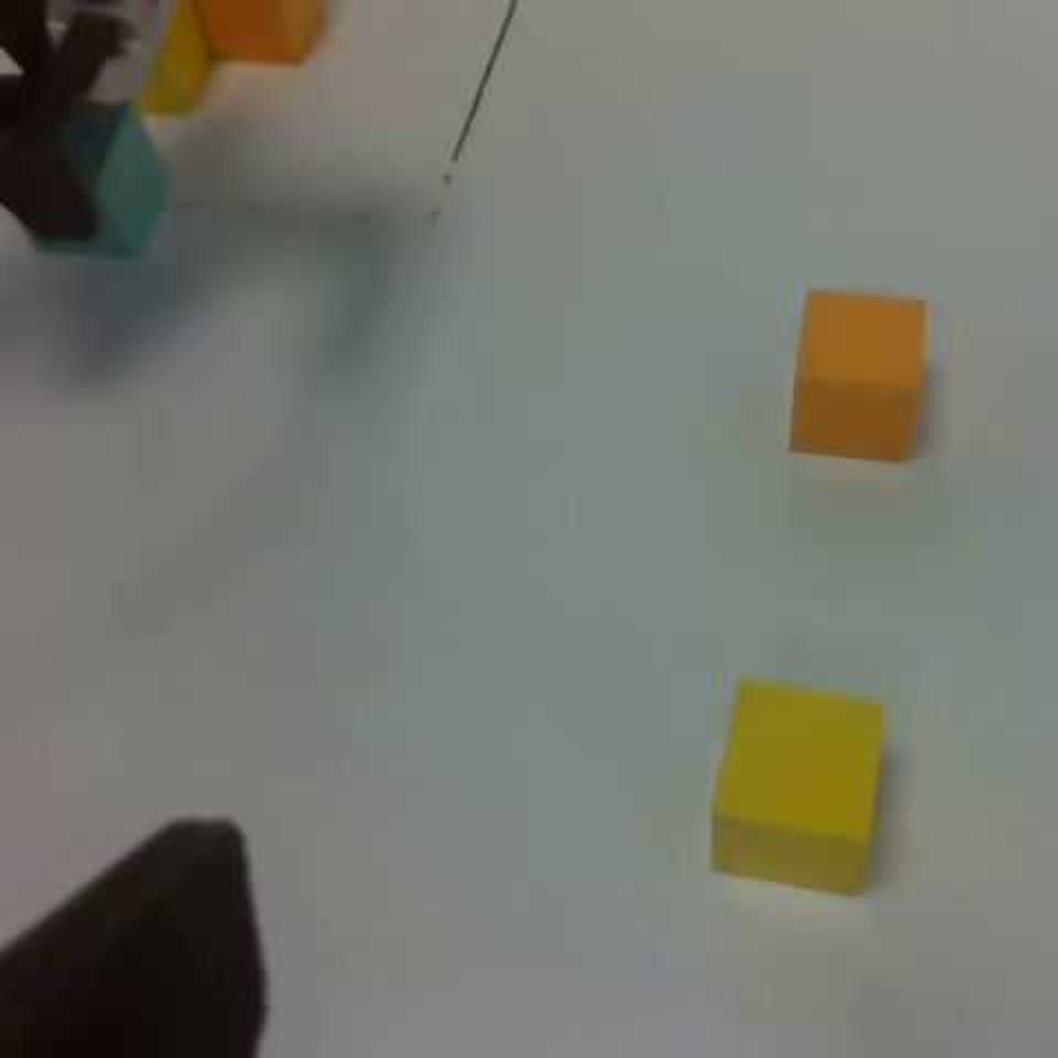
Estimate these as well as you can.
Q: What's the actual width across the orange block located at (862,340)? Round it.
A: Probably around 4 cm.
